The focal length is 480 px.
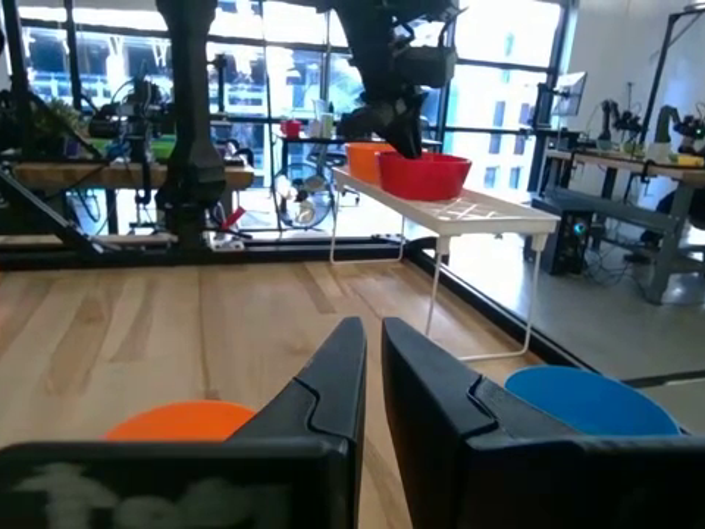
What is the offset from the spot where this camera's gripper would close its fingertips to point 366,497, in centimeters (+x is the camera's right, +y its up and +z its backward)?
(0.2, -13.7, -21.0)

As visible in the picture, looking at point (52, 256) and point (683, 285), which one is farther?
point (683, 285)

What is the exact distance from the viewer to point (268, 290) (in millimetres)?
657

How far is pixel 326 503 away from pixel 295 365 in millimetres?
447

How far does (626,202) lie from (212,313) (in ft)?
12.104

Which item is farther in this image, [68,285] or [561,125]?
[561,125]

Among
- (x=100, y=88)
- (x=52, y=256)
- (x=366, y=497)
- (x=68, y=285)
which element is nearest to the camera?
(x=366, y=497)

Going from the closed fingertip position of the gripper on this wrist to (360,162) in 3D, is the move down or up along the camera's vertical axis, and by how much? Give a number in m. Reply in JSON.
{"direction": "up", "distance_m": 0.157}

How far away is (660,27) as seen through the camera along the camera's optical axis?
3.993 meters

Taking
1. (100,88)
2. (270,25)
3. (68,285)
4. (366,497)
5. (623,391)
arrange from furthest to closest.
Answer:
(270,25)
(100,88)
(68,285)
(623,391)
(366,497)

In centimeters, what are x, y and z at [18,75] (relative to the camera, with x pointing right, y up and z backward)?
(-122.1, 68.9, -168.7)

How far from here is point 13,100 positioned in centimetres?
161.9

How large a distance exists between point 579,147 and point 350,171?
3.562 metres

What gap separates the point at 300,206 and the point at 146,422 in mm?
3376

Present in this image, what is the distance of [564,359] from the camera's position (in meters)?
0.491

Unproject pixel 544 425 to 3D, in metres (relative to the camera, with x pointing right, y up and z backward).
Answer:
(0.024, -0.020, -0.061)

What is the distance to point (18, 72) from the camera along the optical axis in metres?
1.722

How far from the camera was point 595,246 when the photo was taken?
3734mm

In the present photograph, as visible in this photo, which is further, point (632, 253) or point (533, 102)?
point (533, 102)

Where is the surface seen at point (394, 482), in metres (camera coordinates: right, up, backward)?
(0.029, -0.152, -0.334)

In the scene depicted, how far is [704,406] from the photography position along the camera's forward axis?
81.03 inches

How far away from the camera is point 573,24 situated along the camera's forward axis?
422.1cm

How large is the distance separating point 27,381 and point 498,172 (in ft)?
14.764

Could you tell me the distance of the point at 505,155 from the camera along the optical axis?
175.56 inches

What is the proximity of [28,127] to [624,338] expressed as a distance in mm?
2958

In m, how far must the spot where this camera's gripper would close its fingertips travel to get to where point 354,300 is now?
0.534

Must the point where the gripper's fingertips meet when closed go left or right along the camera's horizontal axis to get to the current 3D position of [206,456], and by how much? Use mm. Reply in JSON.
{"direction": "left", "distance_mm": 18}
